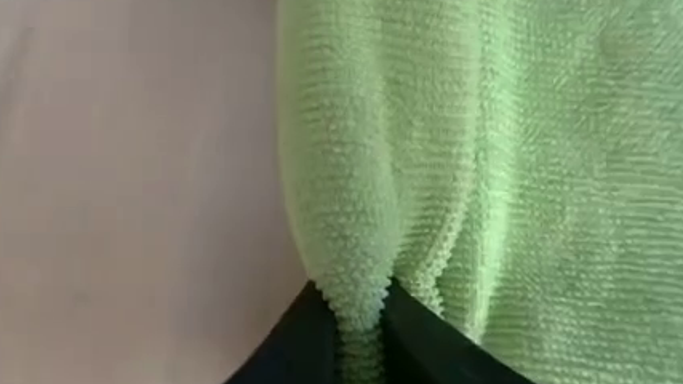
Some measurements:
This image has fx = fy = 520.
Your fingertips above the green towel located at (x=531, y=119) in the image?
No.
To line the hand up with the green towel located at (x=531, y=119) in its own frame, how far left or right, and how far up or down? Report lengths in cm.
Right by 3.9 cm and up by 3.6 cm.
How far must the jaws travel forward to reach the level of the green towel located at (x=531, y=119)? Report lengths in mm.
14 mm.
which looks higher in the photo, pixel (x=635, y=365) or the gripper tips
The gripper tips.
